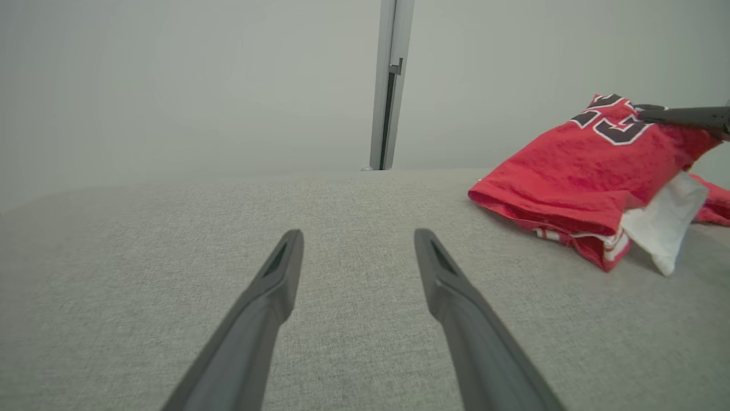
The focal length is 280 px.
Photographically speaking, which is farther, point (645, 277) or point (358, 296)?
point (645, 277)

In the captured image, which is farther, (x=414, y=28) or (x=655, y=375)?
(x=414, y=28)

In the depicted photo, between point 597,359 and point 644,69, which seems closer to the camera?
point 597,359

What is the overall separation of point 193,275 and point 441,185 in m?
0.301

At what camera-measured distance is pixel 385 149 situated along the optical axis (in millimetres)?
748

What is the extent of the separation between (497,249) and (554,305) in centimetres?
6.8

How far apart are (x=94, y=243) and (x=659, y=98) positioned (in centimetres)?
126.0

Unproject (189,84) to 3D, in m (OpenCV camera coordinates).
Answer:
(-0.370, -0.282, 0.582)

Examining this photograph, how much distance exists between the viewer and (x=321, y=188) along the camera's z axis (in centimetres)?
36.1

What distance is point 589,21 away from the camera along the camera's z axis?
2.068 ft

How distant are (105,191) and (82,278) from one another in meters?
0.191

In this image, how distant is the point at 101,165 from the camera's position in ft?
2.084

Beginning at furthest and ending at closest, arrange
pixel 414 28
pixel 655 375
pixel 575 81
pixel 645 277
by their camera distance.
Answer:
pixel 575 81 > pixel 414 28 > pixel 645 277 > pixel 655 375

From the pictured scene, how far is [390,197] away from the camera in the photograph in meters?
0.339

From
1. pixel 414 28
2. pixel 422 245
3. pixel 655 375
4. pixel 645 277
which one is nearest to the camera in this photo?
pixel 422 245

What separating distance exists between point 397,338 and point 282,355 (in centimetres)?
7.2

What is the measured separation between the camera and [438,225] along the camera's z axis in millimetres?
288

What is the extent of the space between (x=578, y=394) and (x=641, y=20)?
0.945 meters

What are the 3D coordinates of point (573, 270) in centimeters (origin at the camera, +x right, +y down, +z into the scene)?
(18.4, 4.7, 24.1)

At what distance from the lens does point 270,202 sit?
1.055 feet

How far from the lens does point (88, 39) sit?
0.502 meters

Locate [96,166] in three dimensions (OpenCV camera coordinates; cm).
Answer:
(-63.0, -12.0, 63.3)

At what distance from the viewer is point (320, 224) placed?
28.1cm
